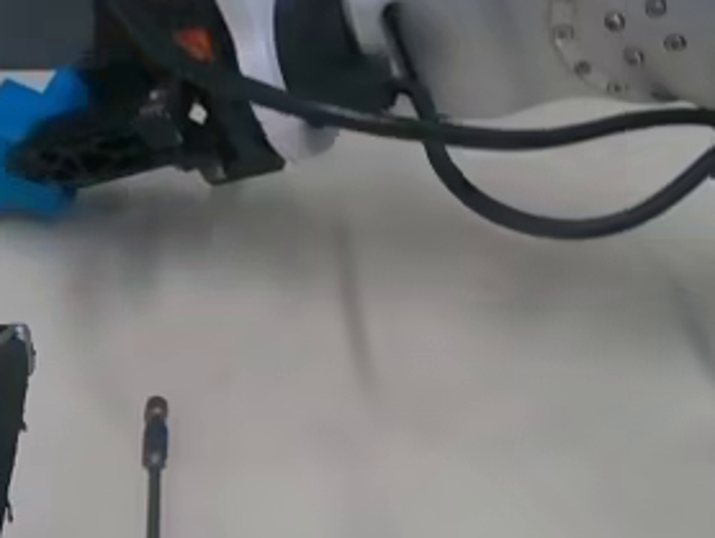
Q: For the log: distance between the spot at [160, 438] and the spot at [165, 379] (cm)?
A: 3.3 cm
Q: I want to know how far the spot at [705, 52] is from the camera. Use cm.
A: 28.4 cm
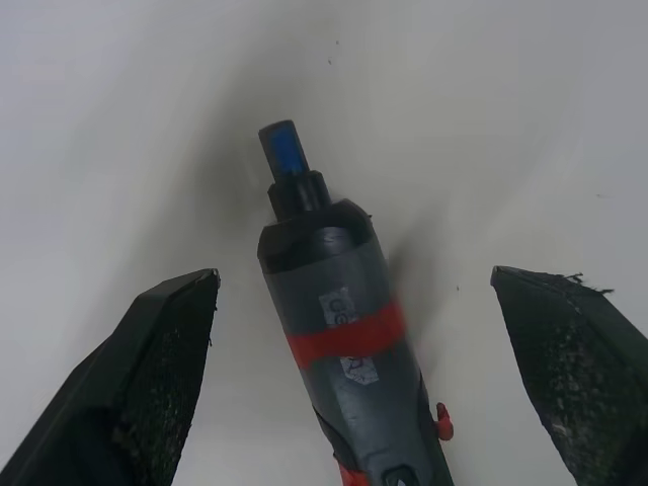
Q: For the log: distance between the spot at [225, 196] and the spot at [293, 135] (cm)?
A: 3.2 cm
Q: I want to know how far the spot at [388, 126] is from the camera. Use cm.
A: 12.8 cm
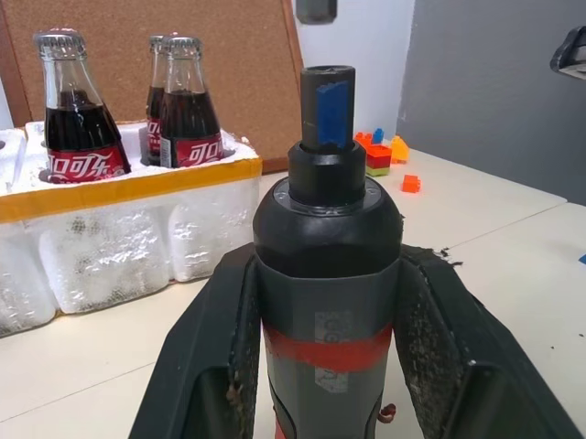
Q: For the log: distance between the spot at [129, 133] and the spot at [129, 107] (cm)?
A: 13.7 cm
Q: I want to know how far the spot at [129, 107] is from the camera. Use cm.
A: 47.4 cm
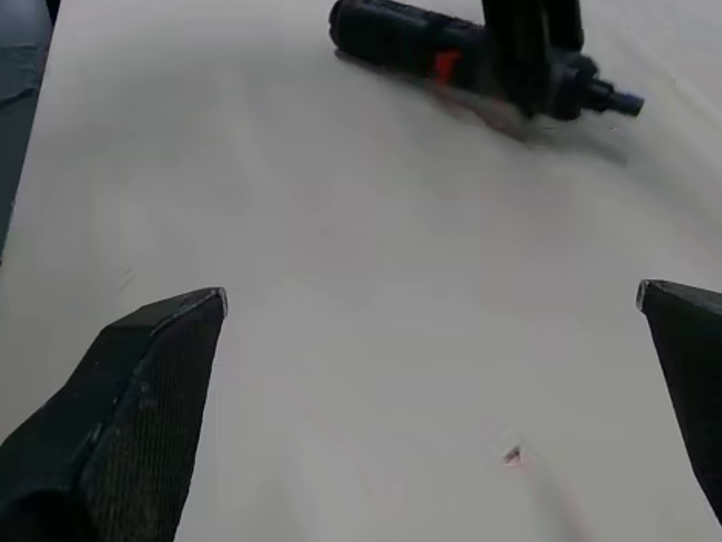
Q: For the log: distance between the spot at [189, 341] and the spot at [472, 52] (cm)?
A: 27.5 cm
Q: I want to know how far the spot at [189, 341] is from the camera. Use cm.
A: 8.5 cm
